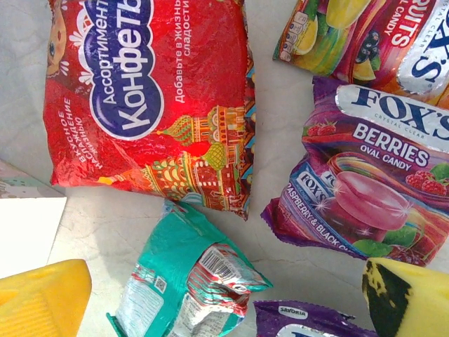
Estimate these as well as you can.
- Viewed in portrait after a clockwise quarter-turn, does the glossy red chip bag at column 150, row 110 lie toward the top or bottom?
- top
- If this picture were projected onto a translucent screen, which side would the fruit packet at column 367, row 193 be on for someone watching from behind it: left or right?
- left
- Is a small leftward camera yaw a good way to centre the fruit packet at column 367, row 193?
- no
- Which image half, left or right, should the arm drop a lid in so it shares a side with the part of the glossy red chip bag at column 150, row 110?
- left
